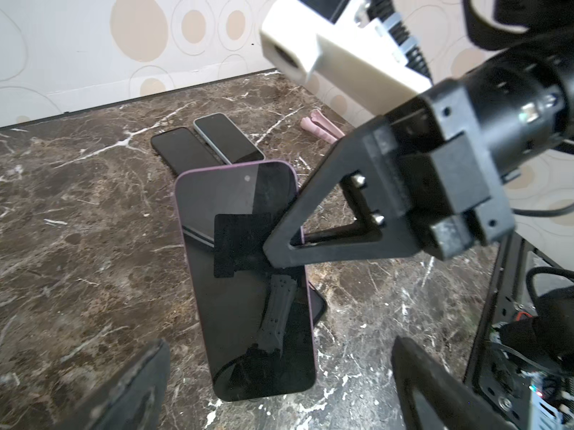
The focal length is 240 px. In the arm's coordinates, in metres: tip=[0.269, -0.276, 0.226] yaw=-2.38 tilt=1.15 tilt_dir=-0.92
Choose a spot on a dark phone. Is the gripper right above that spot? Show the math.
Dark phone: at (181, 149)
Spot straight below the gripper: (248, 381)
Gap right in the image ≈ -0.127 m
Gap up in the image ≈ 0.332 m
Image right, in the arm's axes = (cos(yaw), sin(yaw)) = (cos(-2.38), sin(-2.38)) = (-0.724, -0.690)
Image up, in the arm's axes = (-sin(yaw), cos(yaw)) = (0.690, -0.724)
Move = gap right × image right + gap up × image up = -0.127 × (-0.724, -0.690) + 0.332 × (0.690, -0.724) = (0.321, -0.153) m
Target = tip + move = (0.269, -0.276) + (0.321, -0.153) = (0.590, -0.429) m
Distance to move = √(0.321² + (-0.153)²) = 0.356 m
Lined up (within 0.02 m)? 0.356 ≥ 0.02, so no
